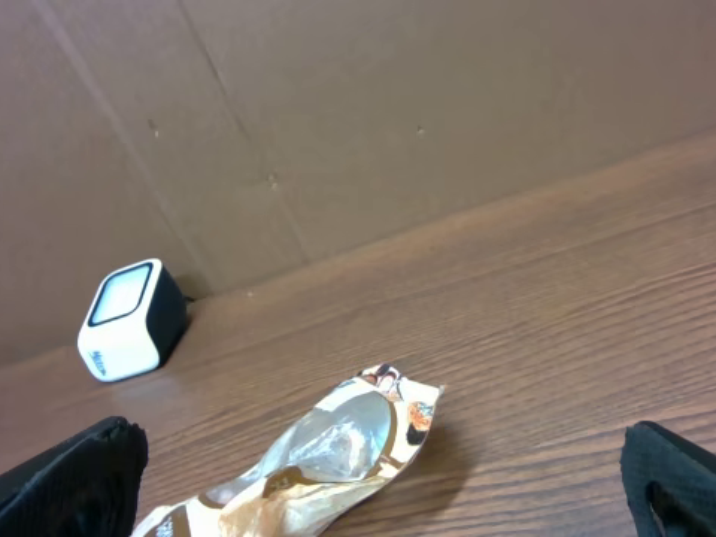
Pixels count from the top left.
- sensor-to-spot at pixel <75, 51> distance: 554 mm
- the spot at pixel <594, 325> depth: 343 mm
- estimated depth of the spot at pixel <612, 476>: 245 mm
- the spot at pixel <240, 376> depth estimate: 478 mm
